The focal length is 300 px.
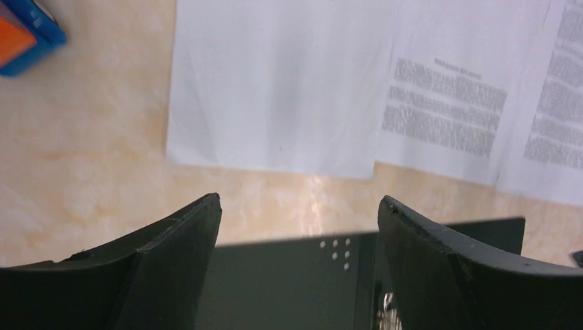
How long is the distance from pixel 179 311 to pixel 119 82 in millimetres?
218

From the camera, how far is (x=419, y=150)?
1.120 feet

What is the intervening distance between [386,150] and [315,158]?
83 millimetres

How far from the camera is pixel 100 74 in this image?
244 millimetres

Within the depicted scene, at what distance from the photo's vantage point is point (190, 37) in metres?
0.258

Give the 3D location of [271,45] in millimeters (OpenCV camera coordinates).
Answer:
(-24, -113, 278)

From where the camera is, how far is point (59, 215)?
25.2cm

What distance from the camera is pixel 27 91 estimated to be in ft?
0.763

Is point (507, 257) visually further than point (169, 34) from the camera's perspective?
No

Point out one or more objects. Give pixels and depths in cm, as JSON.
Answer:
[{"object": "toy block", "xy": [20, 34], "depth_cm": 18.8}]

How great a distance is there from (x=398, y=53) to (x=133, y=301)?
322 mm

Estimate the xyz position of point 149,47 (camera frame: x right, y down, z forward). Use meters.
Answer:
(-0.125, -0.100, 0.251)

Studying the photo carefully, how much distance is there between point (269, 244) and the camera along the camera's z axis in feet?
1.014

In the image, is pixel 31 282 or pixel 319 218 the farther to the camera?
pixel 319 218

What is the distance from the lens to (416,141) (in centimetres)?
33.9

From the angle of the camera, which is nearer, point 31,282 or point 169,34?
point 31,282

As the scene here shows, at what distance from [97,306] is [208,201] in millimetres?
75

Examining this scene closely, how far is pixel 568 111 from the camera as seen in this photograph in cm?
39.7
